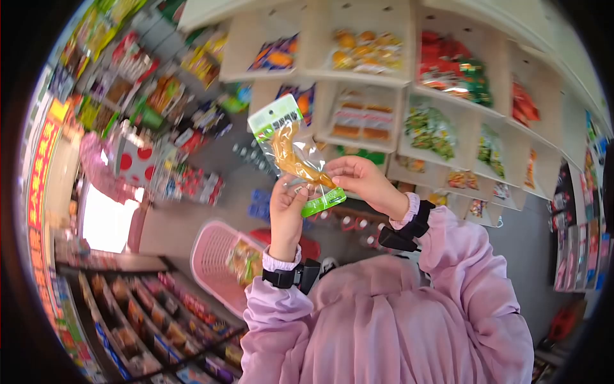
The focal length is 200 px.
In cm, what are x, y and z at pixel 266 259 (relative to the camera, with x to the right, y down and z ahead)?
(-8.9, 12.0, 30.8)

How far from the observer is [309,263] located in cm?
34.4

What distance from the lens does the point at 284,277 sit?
308 mm

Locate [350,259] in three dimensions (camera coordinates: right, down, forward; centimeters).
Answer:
(23.3, 52.1, 136.4)

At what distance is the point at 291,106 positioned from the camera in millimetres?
297

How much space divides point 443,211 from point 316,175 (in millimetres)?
215

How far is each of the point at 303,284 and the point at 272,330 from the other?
0.106 metres

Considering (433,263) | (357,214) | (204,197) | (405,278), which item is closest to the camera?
(433,263)

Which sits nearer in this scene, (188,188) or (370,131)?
(370,131)

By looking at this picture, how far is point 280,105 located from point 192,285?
1.728 metres

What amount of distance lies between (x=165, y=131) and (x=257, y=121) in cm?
98.3

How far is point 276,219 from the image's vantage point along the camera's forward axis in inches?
12.41

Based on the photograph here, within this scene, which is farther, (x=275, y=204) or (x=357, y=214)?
(x=357, y=214)

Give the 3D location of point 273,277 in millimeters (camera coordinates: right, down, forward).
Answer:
(-77, 152, 304)

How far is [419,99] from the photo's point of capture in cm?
51.7

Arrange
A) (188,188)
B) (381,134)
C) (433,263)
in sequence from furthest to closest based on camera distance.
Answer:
(188,188) → (381,134) → (433,263)

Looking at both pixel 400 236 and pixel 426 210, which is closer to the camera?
pixel 426 210

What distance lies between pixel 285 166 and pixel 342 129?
11.50 inches

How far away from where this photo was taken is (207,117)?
902 millimetres

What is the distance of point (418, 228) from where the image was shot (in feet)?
0.908

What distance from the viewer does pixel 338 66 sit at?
37.4 centimetres

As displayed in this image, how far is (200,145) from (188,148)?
0.077m

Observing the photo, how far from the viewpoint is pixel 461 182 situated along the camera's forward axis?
0.624 m
